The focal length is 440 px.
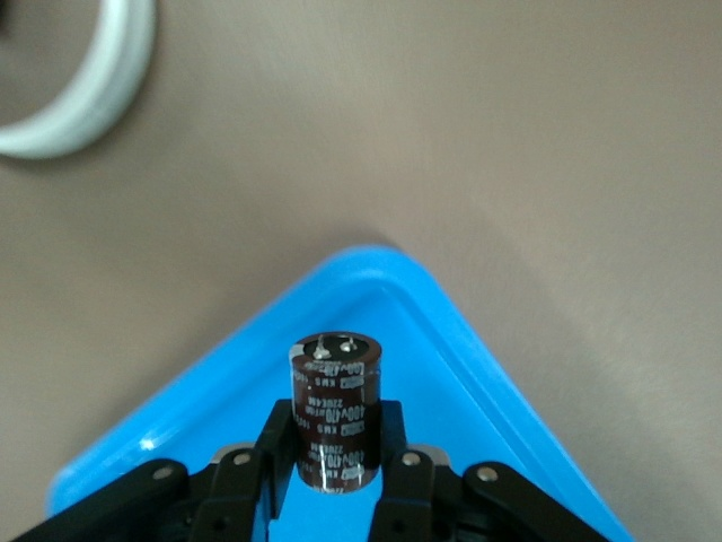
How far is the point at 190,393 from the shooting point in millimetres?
224

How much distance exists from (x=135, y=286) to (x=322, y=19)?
0.181 meters

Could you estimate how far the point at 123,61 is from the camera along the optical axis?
0.226 meters

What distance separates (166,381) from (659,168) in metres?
0.290

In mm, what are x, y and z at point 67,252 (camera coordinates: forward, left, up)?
(259, 178, 14)

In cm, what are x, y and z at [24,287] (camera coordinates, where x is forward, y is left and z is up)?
(26.6, 20.9, -0.7)

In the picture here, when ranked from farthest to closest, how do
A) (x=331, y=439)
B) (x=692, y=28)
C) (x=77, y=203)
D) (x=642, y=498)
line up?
(x=77, y=203) → (x=642, y=498) → (x=692, y=28) → (x=331, y=439)

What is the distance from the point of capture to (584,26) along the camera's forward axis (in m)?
0.207

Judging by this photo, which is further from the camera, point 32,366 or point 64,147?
point 32,366

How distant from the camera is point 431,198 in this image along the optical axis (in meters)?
0.227

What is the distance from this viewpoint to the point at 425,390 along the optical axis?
236mm

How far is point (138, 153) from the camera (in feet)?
0.803

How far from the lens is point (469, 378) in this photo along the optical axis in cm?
20.7

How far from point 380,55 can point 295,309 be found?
0.135 m

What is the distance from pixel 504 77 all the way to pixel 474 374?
0.477ft

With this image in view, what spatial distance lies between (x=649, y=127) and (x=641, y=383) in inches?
5.04

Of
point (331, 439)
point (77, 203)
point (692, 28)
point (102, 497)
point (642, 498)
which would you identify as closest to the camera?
point (102, 497)

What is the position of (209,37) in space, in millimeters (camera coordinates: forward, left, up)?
(232, 83, 127)

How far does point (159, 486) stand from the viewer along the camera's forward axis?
104 mm

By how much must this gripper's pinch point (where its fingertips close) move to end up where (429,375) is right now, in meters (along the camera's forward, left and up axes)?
(0.070, -0.045, 0.009)

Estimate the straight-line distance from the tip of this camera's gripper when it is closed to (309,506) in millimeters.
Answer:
117

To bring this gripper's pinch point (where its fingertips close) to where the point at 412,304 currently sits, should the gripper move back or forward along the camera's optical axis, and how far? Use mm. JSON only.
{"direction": "forward", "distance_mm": 47}

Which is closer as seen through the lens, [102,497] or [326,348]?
[102,497]

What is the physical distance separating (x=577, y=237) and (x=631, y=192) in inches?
1.30

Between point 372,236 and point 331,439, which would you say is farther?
point 372,236

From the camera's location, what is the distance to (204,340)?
254 mm

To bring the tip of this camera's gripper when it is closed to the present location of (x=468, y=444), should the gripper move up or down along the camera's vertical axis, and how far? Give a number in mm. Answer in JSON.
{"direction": "down", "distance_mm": 29}
